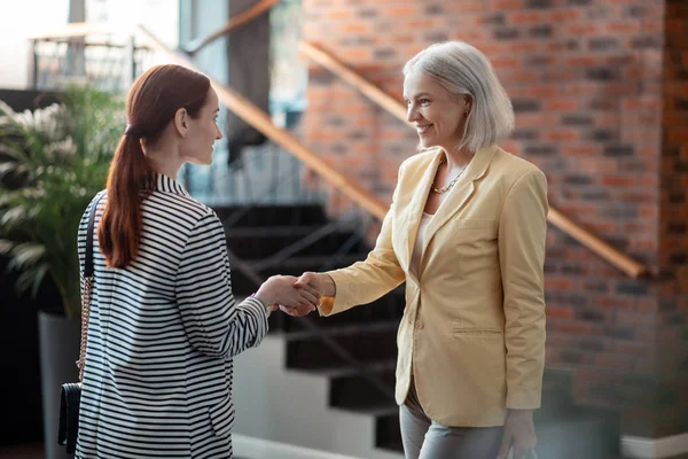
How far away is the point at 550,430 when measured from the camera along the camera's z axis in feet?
16.0

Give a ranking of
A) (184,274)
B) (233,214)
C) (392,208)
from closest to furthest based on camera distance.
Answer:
(184,274) → (392,208) → (233,214)

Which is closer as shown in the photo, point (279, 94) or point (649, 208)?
point (649, 208)

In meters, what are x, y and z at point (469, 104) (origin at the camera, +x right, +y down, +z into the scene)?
(0.29, -0.28, 2.45)

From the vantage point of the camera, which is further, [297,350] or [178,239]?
[297,350]

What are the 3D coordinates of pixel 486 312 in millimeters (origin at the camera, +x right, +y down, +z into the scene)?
(321, 187, 2420)

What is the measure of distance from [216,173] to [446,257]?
613cm

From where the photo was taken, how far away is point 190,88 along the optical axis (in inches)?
88.8

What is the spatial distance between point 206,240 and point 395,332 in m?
3.52

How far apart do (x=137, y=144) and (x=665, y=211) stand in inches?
141

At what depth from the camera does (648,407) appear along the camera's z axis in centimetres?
490

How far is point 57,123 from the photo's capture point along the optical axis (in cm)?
495

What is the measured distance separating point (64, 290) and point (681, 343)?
9.32ft

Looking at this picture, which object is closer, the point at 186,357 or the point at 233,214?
the point at 186,357

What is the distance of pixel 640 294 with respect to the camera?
525 centimetres

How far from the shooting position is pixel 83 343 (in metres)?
2.53

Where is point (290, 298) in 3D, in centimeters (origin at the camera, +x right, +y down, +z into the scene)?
(-13, 17, 259)

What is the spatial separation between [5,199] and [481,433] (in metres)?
3.06

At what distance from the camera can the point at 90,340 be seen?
2.34 metres

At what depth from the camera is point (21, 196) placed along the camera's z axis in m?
4.81

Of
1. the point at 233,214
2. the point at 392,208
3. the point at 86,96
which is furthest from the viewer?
the point at 233,214

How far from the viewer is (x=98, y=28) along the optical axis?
6379 mm

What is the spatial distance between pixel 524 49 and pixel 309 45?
151cm
